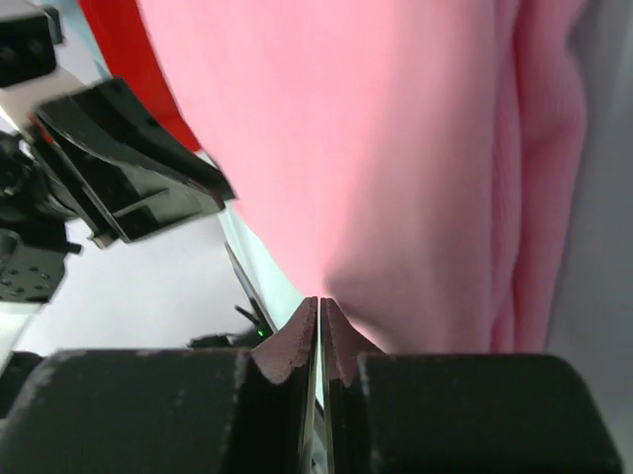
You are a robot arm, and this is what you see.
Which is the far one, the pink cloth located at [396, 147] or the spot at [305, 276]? spot at [305, 276]
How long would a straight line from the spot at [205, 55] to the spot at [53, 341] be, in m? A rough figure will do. 0.94
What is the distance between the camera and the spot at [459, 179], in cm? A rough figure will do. 8
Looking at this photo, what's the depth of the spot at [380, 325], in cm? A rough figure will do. 13
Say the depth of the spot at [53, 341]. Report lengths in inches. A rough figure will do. 34
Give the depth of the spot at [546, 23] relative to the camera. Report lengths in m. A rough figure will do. 0.06
